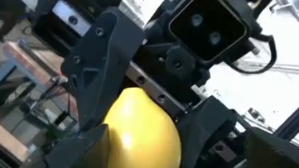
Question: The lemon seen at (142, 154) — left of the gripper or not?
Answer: yes

